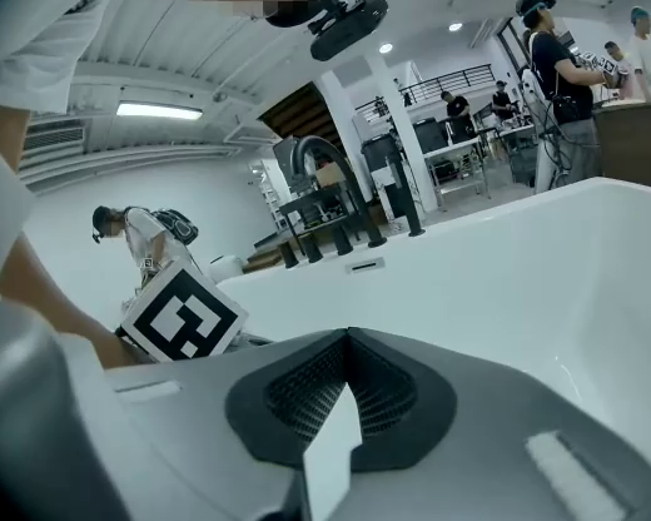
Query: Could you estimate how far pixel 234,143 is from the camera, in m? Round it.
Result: Roughly 3.38 m from the viewpoint.
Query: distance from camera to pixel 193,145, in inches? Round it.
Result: Its depth is about 104 in.
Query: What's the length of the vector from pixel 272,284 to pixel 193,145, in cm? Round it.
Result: Estimated: 357 cm.
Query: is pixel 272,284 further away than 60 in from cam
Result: no
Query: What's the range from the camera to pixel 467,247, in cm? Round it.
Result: Pixel 467,247 sits about 35 cm away.
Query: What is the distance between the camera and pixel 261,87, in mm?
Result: 2238 mm from the camera.
